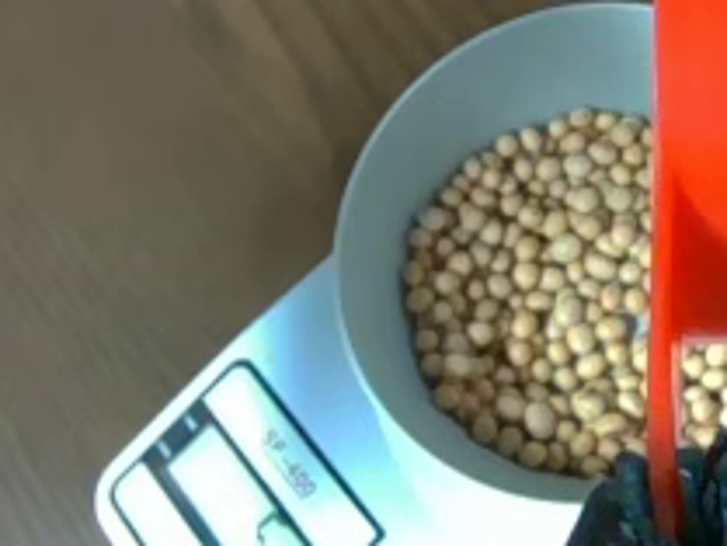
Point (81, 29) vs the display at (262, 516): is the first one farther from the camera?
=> yes
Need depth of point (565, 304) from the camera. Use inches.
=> Its depth is about 11.2in.
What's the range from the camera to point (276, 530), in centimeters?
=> The depth is 33.0cm.
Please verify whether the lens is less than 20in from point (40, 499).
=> yes
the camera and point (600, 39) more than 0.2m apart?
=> yes
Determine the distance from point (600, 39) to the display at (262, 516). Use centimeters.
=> My estimate is 16.0cm.
